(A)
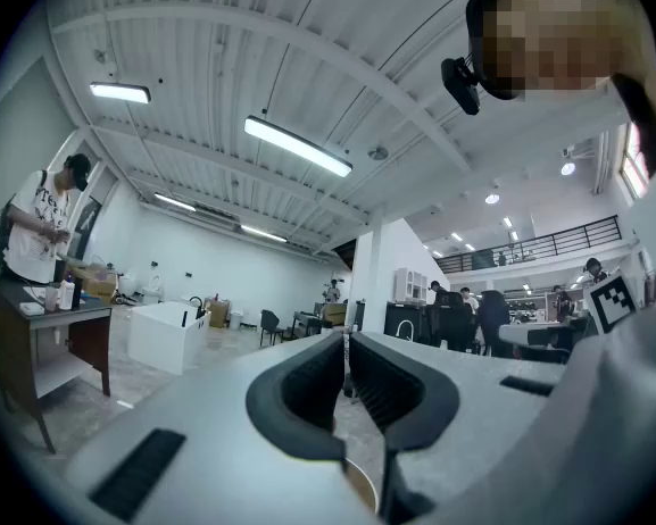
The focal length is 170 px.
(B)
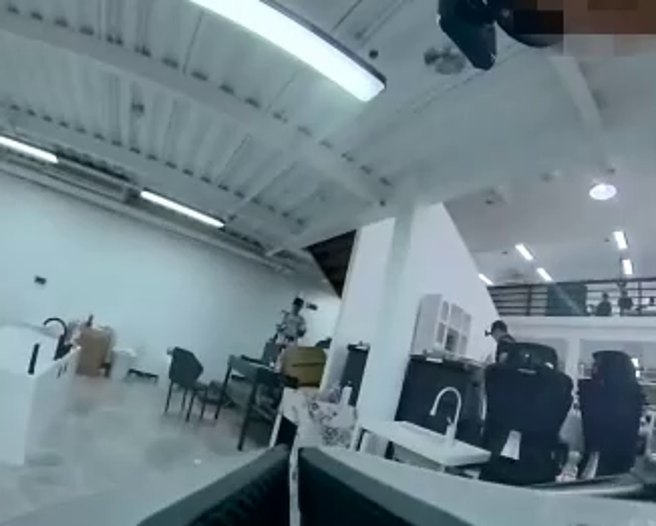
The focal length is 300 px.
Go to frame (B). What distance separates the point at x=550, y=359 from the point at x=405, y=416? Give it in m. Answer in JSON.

{"answer_m": 1.07}

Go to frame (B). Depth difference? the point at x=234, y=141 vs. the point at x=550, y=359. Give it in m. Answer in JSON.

{"answer_m": 1.26}

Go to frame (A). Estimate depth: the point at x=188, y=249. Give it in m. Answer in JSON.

{"answer_m": 3.97}

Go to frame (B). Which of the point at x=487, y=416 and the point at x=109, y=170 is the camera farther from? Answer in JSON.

{"answer": "point at x=109, y=170"}

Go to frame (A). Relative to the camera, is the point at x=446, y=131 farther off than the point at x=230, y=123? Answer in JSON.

{"answer": false}

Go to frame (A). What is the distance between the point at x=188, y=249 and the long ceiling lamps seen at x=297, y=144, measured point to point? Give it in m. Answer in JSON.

{"answer_m": 4.41}

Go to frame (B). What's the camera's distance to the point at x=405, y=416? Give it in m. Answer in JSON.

{"answer_m": 2.05}

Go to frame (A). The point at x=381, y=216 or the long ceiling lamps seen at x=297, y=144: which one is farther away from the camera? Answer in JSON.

{"answer": "point at x=381, y=216"}

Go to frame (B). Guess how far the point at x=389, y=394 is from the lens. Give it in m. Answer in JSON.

{"answer_m": 2.12}

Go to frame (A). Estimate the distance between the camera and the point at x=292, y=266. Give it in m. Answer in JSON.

{"answer_m": 5.02}

